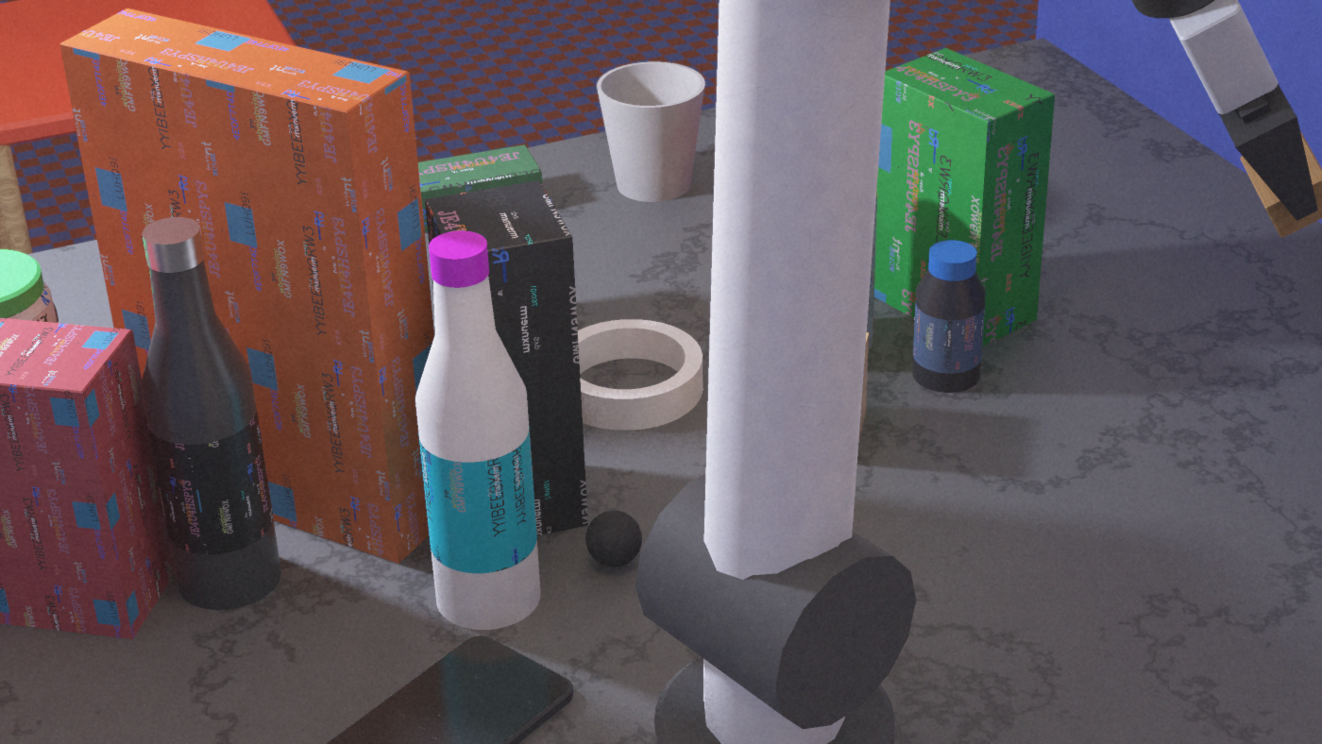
### I'm curious how wide the cup at pixel [652, 132] is. Report lengths in m. Digits only.
0.07

### How long is the cup at pixel [652, 132] please (m)? Digits only.
0.11

### Quick check: width of the bottle at pixel [205, 432] (m)? Digits only.
0.06

